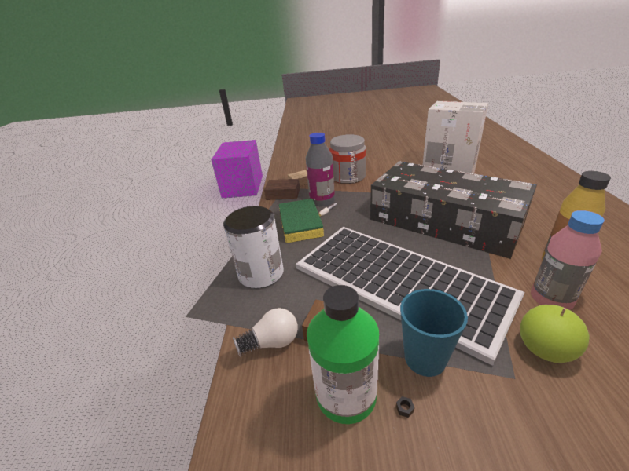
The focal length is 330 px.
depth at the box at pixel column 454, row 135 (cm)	64.8
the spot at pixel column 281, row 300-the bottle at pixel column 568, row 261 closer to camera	bottle at pixel column 568, row 261
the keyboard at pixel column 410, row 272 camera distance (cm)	49.7
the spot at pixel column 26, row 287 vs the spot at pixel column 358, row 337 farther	spot at pixel column 26, row 287
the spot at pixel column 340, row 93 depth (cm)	160.1
